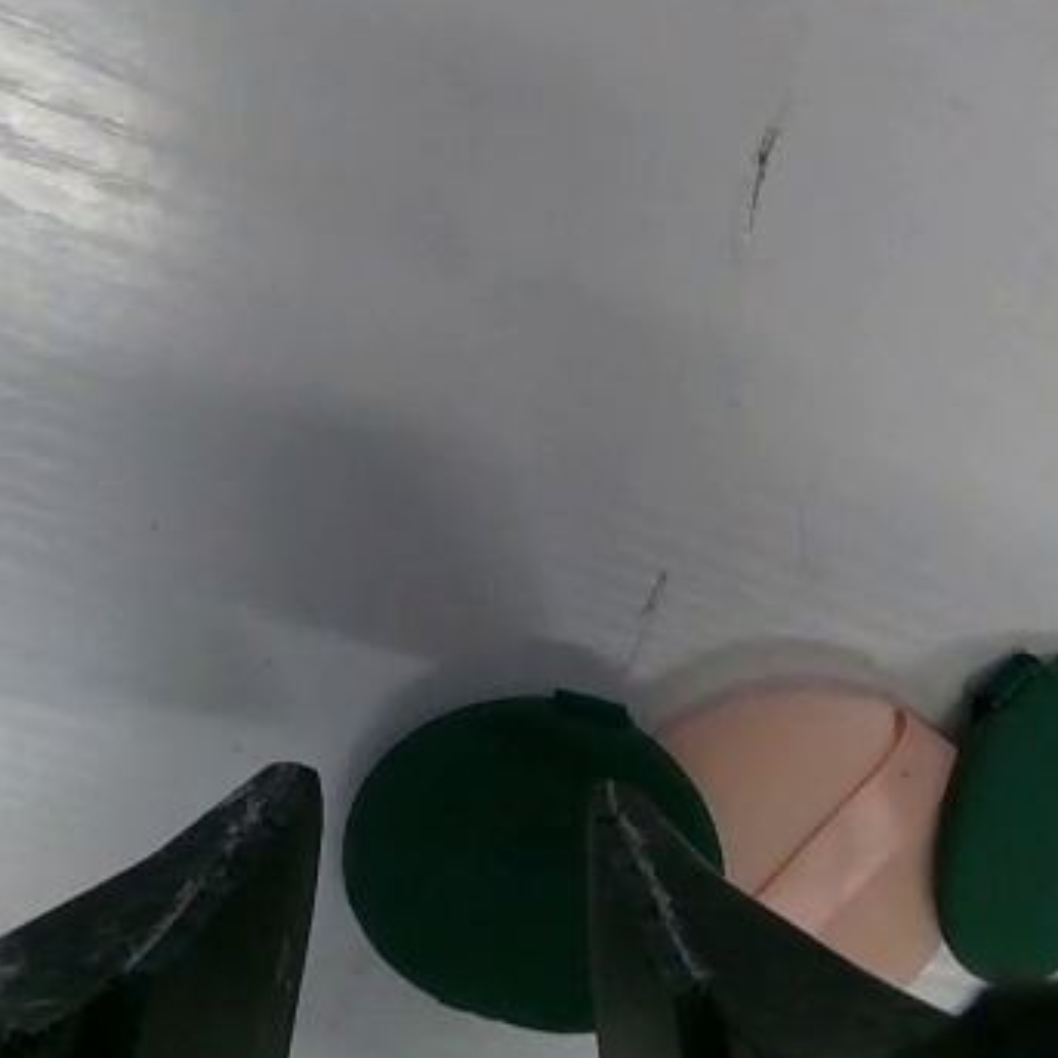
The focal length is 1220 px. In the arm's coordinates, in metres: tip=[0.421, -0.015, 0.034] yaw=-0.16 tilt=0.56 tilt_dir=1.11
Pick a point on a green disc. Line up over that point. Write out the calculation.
Green disc: at (470, 822)
Spot straight below the gripper: (432, 762)
Error right in the picture: about 0.005 m
Error up in the picture: about -0.008 m
Picture right, in the arm's axes = (cos(yaw), sin(yaw)) = (cos(-0.16), sin(-0.16)) = (0.987, -0.159)
Picture up, in the arm's axes = (-sin(yaw), cos(yaw)) = (0.159, 0.987)
Move = error right * picture right + error up * picture up = 0.005 * (0.987, -0.159) + (-0.008) * (0.159, 0.987) = (0.004, -0.009) m
Goal = tip + move = (0.421, -0.015) + (0.004, -0.009) = (0.425, -0.024) m
Distance to move = sqrt(0.004^2 + (-0.009)^2) = 0.010 m
Lined up before the move (within 0.02 m)? 0.010 < 0.02, so yes
